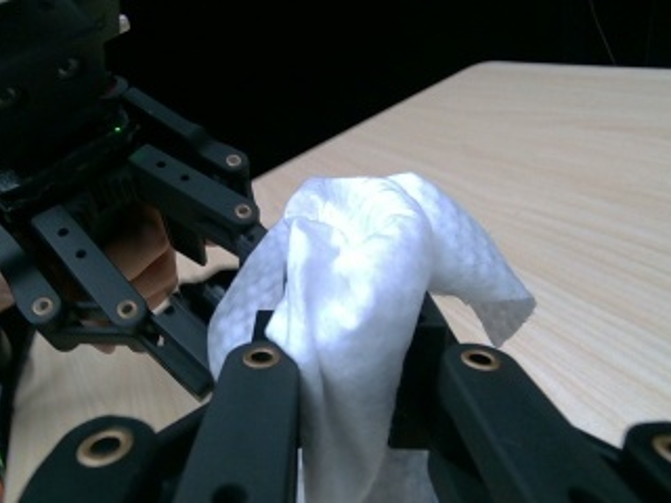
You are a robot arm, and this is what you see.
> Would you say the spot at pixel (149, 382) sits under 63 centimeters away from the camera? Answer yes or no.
Yes
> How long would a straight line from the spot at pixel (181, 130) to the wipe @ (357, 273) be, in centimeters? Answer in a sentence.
The estimated distance from the wipe @ (357, 273) to the spot at pixel (181, 130) is 10 centimeters.
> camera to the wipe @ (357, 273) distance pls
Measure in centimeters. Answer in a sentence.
The wipe @ (357, 273) lies at roughly 8 centimeters from the camera.
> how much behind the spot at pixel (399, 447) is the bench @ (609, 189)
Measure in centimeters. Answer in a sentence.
The additional distance from the camera to the bench @ (609, 189), beyond the spot at pixel (399, 447), is 23 centimeters.
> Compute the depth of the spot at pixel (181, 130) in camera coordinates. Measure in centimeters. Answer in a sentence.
The scene depth at the spot at pixel (181, 130) is 15 centimeters.
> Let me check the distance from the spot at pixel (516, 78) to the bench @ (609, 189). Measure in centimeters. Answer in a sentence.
The direct distance between the spot at pixel (516, 78) and the bench @ (609, 189) works out to 25 centimeters.
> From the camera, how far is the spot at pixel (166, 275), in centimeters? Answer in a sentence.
The distance between the lens and the spot at pixel (166, 275) is 19 centimeters.
